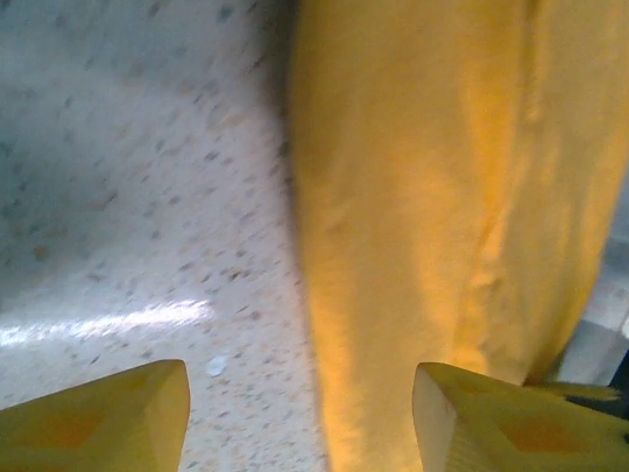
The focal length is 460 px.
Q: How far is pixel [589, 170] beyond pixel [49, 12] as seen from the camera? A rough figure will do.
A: ~19 cm
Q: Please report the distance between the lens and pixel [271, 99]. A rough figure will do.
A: ~11 cm
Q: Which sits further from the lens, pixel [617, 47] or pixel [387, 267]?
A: pixel [617, 47]
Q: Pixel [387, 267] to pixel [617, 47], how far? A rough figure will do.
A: ~17 cm
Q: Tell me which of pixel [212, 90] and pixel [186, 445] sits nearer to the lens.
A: pixel [212, 90]
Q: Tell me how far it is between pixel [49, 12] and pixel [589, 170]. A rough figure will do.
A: ~28 cm
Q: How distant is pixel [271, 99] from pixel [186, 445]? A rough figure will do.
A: ~11 cm
